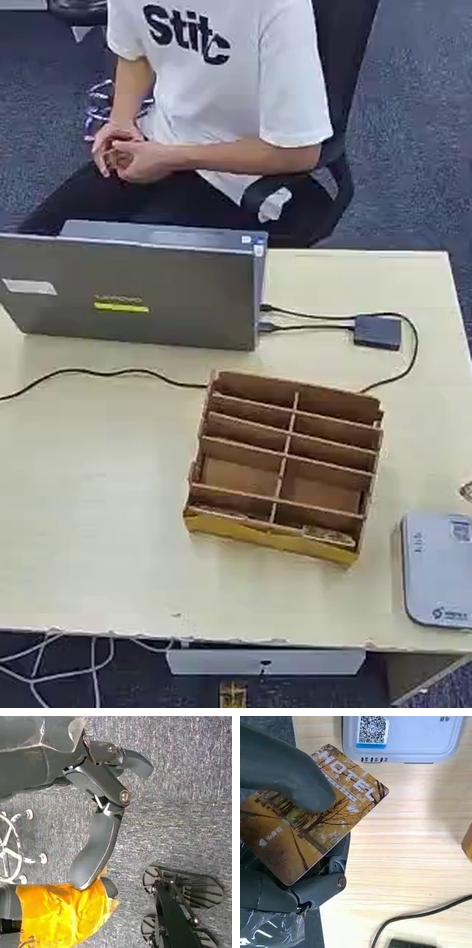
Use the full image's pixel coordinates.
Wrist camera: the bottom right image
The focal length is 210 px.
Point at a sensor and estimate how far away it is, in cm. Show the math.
Pixel: (402, 736)
Endpoints: (342, 740), (459, 740)
Size in the image = 459 - 342 = 117 px
Physical size ≈ 8.8 cm
Depth = focal length * physical size / size in the image = 210 * 8.8 / 117 = 15.8 cm
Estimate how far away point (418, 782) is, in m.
0.197
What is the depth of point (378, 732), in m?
0.161
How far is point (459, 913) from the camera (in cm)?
27.5
